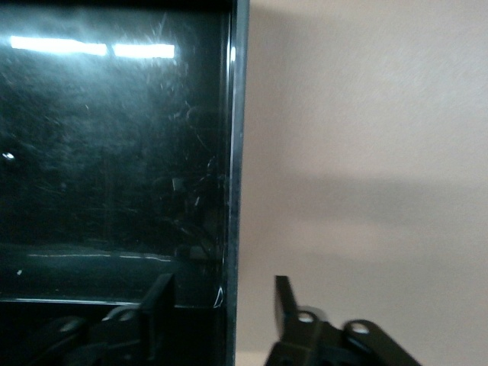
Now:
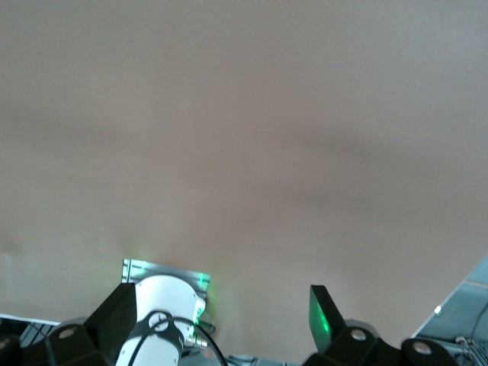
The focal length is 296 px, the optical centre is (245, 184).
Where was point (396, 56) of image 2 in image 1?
out of view
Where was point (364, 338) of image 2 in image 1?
on the gripper
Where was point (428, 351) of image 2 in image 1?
on the gripper
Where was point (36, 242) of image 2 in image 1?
out of view
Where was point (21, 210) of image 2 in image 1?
out of view
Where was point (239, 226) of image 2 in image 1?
out of view
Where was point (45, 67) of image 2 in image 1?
out of view
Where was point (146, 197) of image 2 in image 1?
out of view
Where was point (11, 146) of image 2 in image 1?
out of view
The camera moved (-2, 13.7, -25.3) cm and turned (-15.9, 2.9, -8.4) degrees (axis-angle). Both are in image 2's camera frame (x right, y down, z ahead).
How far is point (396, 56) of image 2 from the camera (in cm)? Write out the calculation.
Match in image 1: out of view, so can't triangulate
Estimated depth ~ 45.6 cm
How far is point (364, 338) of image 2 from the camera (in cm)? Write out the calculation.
Match in image 1: it moves with the camera, so can't triangulate
Estimated depth ~ 10.2 cm
